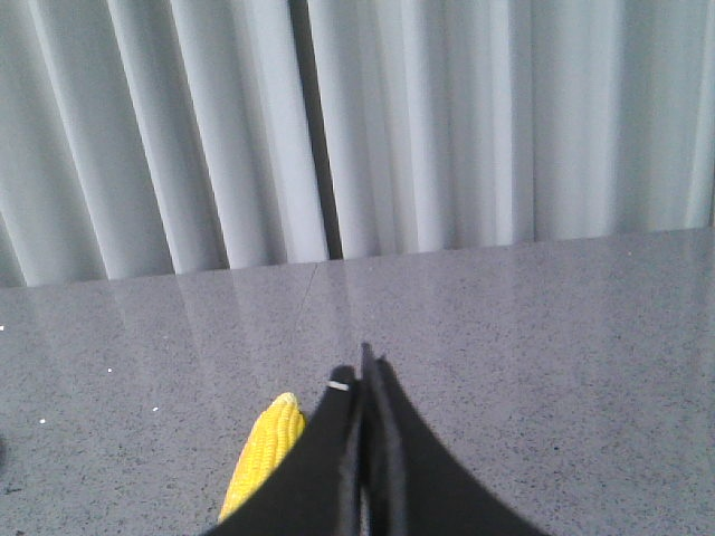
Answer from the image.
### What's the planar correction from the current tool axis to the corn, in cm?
left: 6.5, then down: 18.7

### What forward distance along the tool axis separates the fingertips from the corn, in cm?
20.7

